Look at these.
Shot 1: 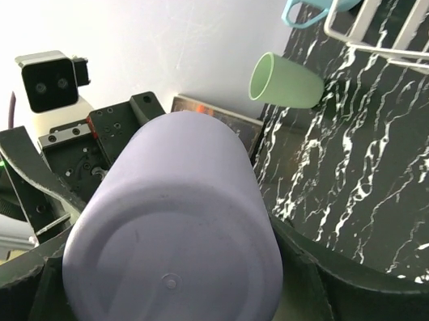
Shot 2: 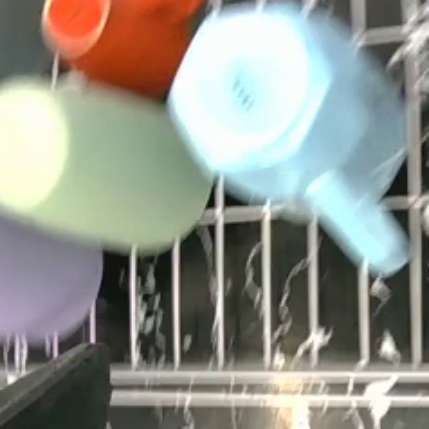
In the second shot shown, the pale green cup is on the left.
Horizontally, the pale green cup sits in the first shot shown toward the right.
